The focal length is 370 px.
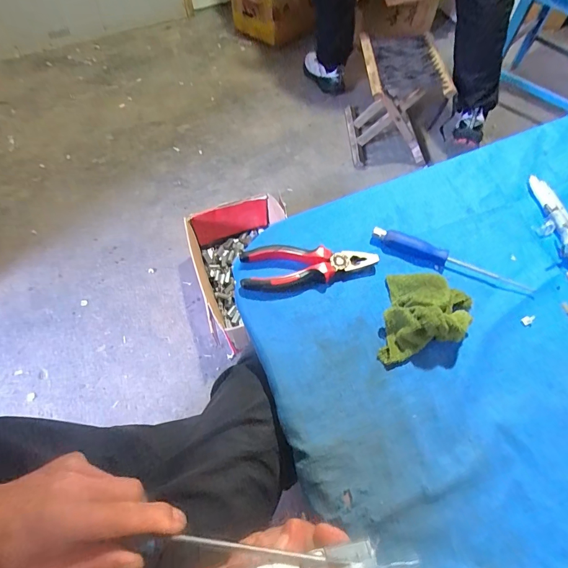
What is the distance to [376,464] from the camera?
1.117ft

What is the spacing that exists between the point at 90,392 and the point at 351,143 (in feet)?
4.060

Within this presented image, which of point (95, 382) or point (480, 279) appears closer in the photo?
point (480, 279)

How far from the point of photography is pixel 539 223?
472 millimetres

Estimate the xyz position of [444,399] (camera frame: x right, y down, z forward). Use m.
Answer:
(0.160, 0.116, 0.367)

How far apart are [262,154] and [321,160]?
22.9cm

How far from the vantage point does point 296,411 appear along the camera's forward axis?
14.20 inches

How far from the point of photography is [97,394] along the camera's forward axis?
1.008 m

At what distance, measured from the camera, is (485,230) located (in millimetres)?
469

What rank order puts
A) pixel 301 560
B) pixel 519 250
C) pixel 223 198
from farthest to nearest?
pixel 223 198, pixel 519 250, pixel 301 560

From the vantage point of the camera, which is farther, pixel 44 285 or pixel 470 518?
pixel 44 285

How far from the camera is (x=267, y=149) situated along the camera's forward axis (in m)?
1.450

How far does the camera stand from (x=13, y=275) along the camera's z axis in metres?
1.144

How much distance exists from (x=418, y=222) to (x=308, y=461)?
0.314 m

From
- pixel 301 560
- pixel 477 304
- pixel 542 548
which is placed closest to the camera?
pixel 301 560

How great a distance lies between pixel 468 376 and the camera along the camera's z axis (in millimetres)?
378

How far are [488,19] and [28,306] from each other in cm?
162.1

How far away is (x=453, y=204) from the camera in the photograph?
0.482 meters

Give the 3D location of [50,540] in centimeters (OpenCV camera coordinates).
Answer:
(-15.8, 17.3, 24.8)

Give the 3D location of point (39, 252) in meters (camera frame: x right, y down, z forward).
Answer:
(-0.792, -0.103, 1.187)

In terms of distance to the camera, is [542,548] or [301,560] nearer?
[301,560]

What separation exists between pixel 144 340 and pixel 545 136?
3.337ft

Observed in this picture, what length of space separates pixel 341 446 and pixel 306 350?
9.9 centimetres
